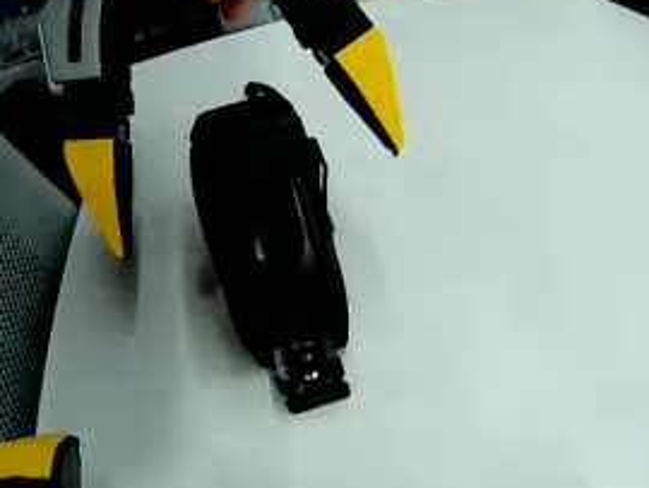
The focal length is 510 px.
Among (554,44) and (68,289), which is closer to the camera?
(68,289)

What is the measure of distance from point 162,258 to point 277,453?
128mm

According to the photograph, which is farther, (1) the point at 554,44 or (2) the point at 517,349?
(1) the point at 554,44

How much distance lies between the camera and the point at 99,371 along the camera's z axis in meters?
0.209

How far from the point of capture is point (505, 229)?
0.235 meters

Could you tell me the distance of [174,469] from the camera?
171mm

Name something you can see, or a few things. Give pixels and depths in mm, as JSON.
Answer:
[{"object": "tape measure", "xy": [270, 212], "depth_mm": 174}, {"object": "blade hook", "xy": [311, 376], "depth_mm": 182}]

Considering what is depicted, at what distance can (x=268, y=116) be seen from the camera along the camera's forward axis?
0.179 m

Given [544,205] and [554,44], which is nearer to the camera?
[544,205]

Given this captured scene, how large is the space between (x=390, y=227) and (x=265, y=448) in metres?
0.125

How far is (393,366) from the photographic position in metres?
0.192

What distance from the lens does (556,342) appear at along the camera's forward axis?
18.5 cm

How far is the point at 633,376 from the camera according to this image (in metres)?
0.165

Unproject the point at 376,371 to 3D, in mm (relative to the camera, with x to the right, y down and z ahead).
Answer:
(19, 49, 191)

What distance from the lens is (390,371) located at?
190 millimetres

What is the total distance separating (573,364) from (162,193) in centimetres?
24.4

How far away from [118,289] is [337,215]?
0.120 meters

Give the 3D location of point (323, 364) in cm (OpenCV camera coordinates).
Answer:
(-0.1, 4.4, 18.4)
